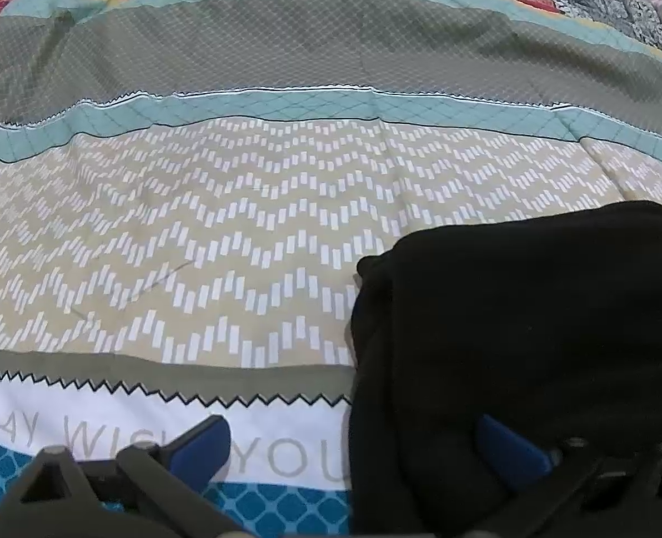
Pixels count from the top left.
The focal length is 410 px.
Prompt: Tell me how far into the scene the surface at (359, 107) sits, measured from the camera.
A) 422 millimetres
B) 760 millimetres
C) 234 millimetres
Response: A) 422 millimetres

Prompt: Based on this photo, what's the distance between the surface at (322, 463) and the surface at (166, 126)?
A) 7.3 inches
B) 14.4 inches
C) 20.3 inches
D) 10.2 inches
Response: B) 14.4 inches

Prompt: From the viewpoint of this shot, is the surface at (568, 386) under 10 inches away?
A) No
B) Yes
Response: B) Yes

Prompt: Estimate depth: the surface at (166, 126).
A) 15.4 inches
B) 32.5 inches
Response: A) 15.4 inches

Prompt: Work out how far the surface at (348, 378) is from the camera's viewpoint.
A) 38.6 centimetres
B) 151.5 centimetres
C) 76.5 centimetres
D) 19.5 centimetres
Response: D) 19.5 centimetres

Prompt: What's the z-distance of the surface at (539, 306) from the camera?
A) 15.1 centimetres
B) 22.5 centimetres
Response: A) 15.1 centimetres

